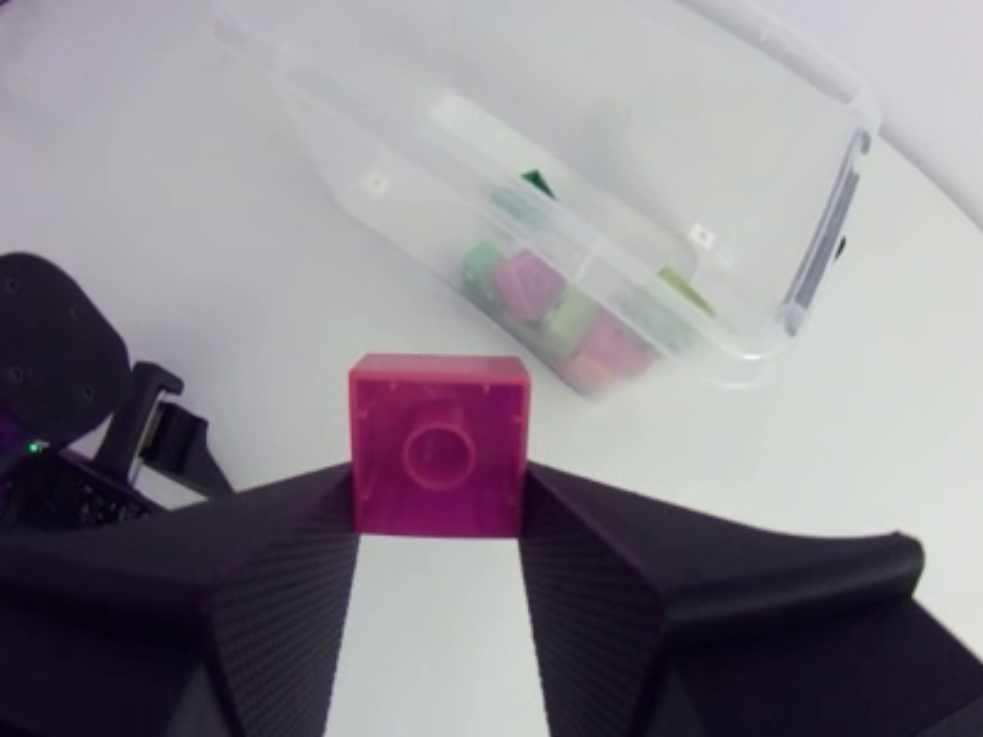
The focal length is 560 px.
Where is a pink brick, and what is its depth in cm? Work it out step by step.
Position in the image: (441, 426)
Endpoints: (352, 445), (527, 445)
Size in the image = 527 − 352 = 175 px
Physical size ≈ 3.1 cm
Depth = focal length × physical size / size in the image = 560 × 3.1 / 175 = 9.9 cm
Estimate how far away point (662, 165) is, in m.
0.328
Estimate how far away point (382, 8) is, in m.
0.296
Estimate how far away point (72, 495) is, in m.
0.188
